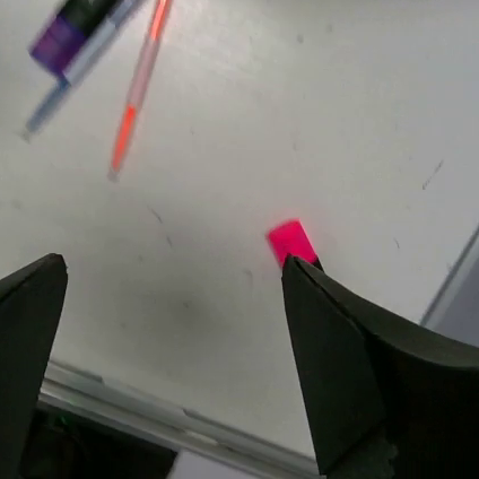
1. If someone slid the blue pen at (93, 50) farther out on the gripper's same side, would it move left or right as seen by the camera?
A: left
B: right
A
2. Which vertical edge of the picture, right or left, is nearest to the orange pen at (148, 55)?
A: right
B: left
B
